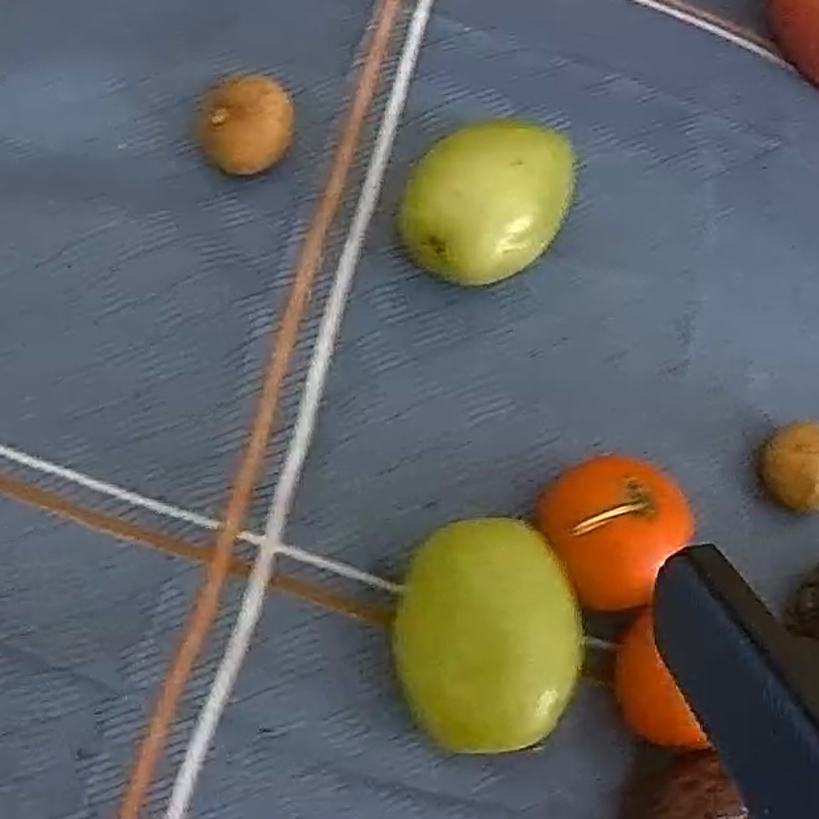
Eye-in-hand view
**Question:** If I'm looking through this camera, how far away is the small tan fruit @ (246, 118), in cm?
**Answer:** Its depth is about 20.9 centimeters.

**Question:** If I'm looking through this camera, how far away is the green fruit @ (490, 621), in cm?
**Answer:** Its depth is about 14.9 centimeters.

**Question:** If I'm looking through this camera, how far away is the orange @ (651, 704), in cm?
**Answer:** Its depth is about 15.2 centimeters.

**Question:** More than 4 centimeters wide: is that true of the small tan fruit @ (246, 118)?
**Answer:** no

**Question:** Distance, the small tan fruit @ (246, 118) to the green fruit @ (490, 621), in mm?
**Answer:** 136 millimeters

